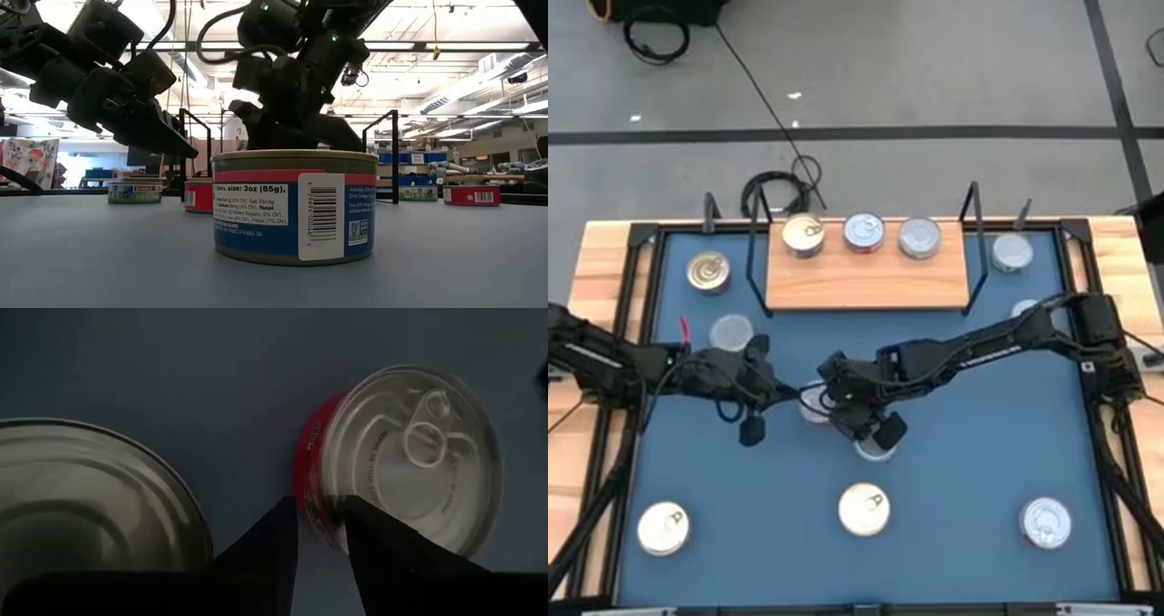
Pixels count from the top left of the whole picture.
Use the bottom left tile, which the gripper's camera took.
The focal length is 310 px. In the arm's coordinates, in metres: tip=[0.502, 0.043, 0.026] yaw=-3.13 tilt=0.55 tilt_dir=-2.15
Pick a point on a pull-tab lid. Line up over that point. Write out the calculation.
Pull-tab lid: at (410, 454)
Going straight down, the gripper lands at: (320, 507)
Offset right in the picture ≈ 0.033 m
Offset up in the picture ≈ 0.020 m
Picture right, in the arm's axes = (cos(yaw), sin(yaw)) = (cos(-3.13), sin(-3.13)) = (-1.000, -0.012)
Picture up, in the arm's axes = (-sin(yaw), cos(yaw)) = (0.012, -1.000)
Move = offset right * picture right + offset up * picture up = 0.033 * (-1.000, -0.012) + 0.020 * (0.012, -1.000) = (-0.033, -0.020) m
Goal = tip + move = (0.502, 0.043) + (-0.033, -0.020) = (0.469, 0.023) m
Distance to move = sqrt((-0.033)^2 + (-0.020)^2) = 0.039 m
Already lined up (within 0.02 m)? 0.039 >= 0.02, so no
